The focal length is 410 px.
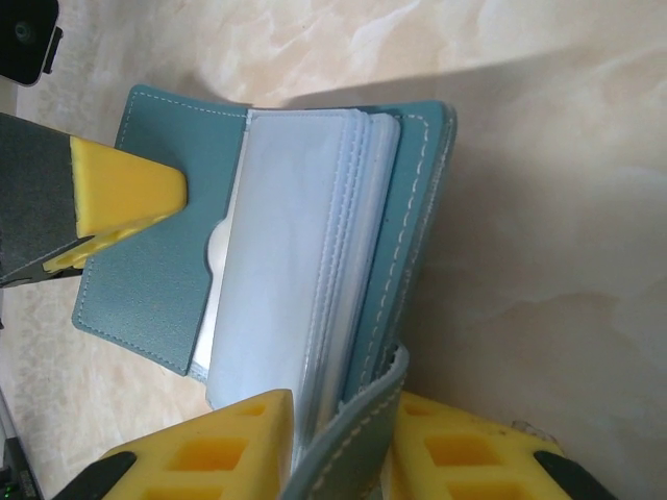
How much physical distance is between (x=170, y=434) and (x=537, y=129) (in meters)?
0.09

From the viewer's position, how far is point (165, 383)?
0.615 feet

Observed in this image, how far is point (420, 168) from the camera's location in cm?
7.8

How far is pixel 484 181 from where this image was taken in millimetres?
85

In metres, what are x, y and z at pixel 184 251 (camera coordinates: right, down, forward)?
(-0.057, -0.001, 0.158)

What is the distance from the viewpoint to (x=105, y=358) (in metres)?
0.25

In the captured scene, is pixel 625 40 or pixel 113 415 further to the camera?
pixel 113 415

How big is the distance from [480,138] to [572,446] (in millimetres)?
61

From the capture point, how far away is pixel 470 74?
88mm

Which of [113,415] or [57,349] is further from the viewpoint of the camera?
[57,349]

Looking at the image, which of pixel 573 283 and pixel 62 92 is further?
pixel 62 92

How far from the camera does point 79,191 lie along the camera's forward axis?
13.6 centimetres

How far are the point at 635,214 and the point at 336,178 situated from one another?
0.177 ft

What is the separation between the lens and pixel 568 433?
0.07m

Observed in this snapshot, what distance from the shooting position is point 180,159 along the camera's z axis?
158mm

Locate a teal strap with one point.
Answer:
(354, 427)

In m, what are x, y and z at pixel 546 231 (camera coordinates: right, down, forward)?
(0.040, -0.004, 0.076)

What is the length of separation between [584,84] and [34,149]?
159 mm
